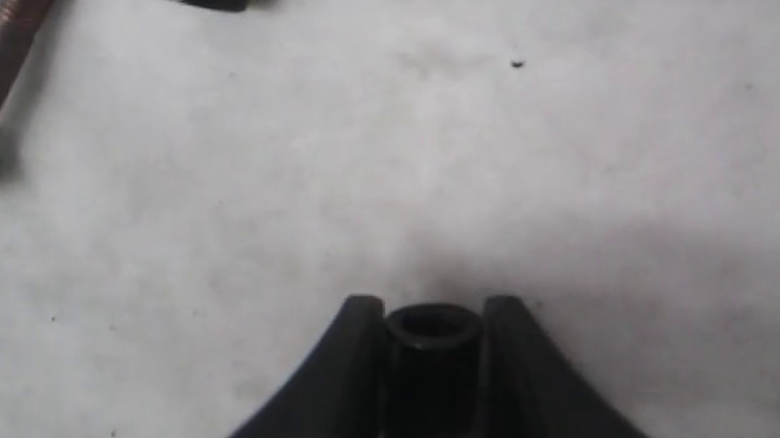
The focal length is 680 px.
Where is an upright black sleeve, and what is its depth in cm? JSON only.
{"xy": [433, 410], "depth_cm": 10.3}
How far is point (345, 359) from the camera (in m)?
0.091
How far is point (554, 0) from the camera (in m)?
0.112
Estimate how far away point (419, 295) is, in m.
0.128
